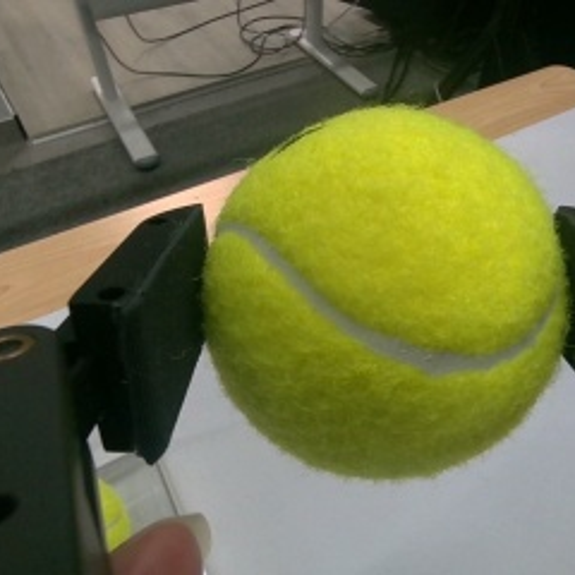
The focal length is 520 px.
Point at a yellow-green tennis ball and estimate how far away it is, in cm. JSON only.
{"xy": [384, 283], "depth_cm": 8.2}
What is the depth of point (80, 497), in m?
0.055
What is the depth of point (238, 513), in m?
0.268
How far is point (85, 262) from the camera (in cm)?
40.7
